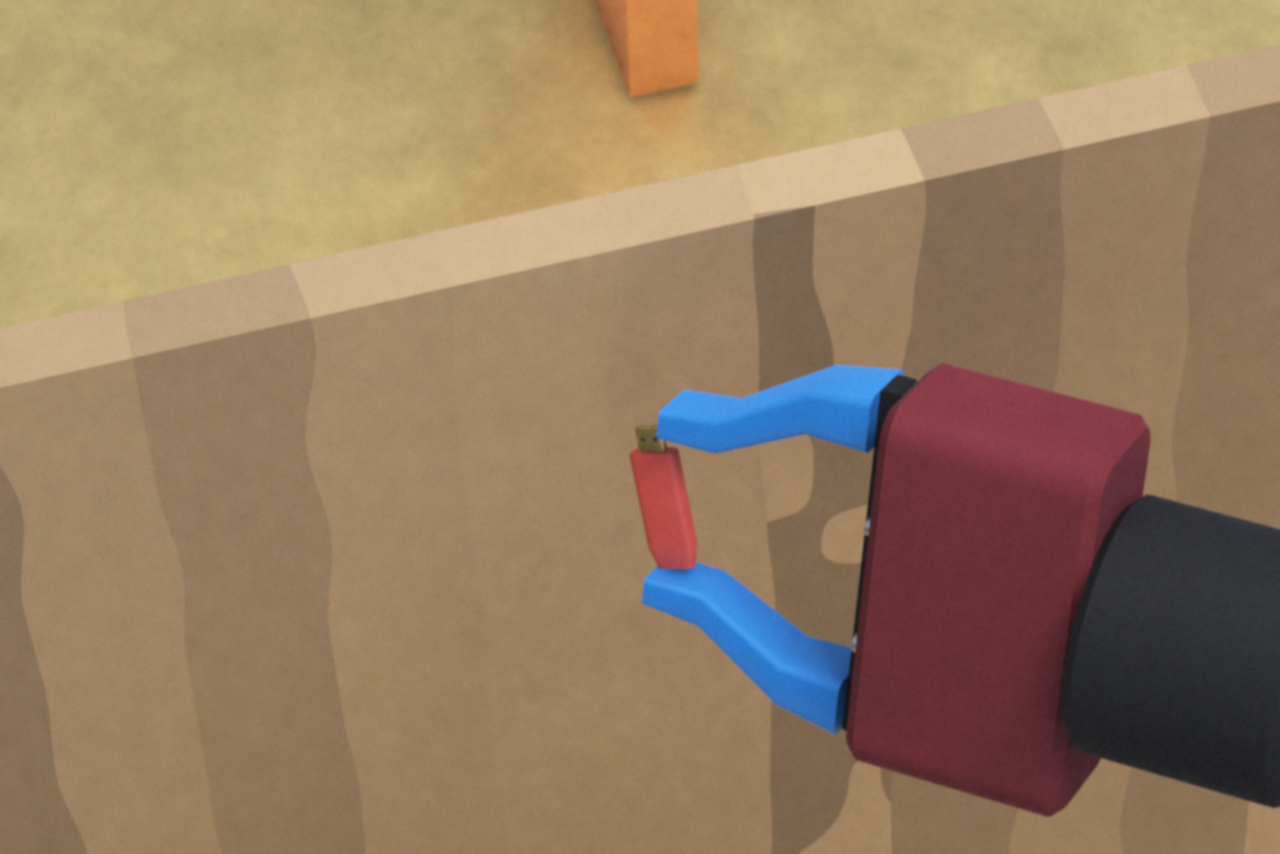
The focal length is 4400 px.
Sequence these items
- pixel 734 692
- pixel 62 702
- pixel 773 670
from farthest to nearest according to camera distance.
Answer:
pixel 734 692
pixel 62 702
pixel 773 670

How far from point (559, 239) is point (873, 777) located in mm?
302

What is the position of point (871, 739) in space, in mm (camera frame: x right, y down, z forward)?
(60, 81, 1143)

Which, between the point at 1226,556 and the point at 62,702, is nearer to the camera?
the point at 1226,556

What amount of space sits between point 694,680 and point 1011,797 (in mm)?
231

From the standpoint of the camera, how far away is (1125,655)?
1.089m

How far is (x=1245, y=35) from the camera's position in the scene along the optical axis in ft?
8.552

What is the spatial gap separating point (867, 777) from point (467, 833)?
13.4 cm

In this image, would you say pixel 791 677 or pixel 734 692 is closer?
pixel 791 677

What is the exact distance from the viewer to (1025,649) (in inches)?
43.82

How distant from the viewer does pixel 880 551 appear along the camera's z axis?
1.120 metres

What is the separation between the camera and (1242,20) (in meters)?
2.614

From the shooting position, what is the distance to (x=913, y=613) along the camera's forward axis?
3.685 feet

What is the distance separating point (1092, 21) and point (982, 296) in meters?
1.403

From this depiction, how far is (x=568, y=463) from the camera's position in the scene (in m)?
1.247

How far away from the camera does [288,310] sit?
1170 mm

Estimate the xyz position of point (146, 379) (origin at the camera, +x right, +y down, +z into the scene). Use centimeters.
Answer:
(-13.1, -1.3, 117.0)

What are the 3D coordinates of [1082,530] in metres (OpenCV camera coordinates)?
(0.110, 0.026, 1.093)

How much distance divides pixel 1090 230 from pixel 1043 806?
0.184 meters

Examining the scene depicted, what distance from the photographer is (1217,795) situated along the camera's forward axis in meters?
1.485

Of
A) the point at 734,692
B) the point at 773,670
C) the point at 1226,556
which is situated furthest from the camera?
the point at 734,692

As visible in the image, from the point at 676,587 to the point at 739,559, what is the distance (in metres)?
0.139
